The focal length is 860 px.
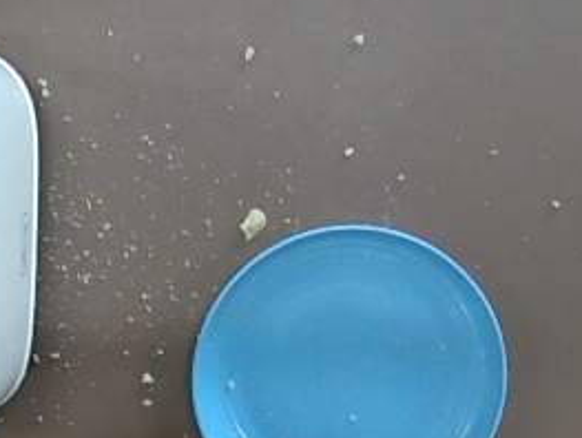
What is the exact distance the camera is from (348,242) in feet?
1.76

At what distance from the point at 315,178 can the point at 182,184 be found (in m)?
0.08

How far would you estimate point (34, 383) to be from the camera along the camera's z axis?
54.3 centimetres

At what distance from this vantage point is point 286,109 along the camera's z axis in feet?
1.78

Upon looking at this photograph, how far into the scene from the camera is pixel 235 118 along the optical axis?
542 mm

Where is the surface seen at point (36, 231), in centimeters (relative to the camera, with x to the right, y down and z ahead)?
(-16.0, 0.8, 52.9)

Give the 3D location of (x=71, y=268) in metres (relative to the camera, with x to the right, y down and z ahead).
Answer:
(-0.140, 0.032, 0.540)

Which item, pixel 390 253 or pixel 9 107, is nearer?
pixel 9 107

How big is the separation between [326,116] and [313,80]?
2.3cm

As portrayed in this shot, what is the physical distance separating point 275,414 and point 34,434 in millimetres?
160

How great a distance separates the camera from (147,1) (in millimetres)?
533

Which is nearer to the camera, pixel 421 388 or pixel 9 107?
pixel 9 107

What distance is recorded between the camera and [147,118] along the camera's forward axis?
538 mm

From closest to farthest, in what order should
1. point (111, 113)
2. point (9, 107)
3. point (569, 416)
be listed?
1. point (9, 107)
2. point (111, 113)
3. point (569, 416)

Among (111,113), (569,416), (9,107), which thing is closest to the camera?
(9,107)

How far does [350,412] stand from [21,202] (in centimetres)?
24.7

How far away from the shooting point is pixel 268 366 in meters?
0.55

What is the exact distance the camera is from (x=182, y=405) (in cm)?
55.2

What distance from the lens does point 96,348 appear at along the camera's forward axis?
54.5 cm

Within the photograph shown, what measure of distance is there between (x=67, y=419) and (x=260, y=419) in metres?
0.13

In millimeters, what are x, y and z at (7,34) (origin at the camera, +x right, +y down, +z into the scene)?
(-175, -114, 527)

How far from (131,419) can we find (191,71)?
22.6 centimetres
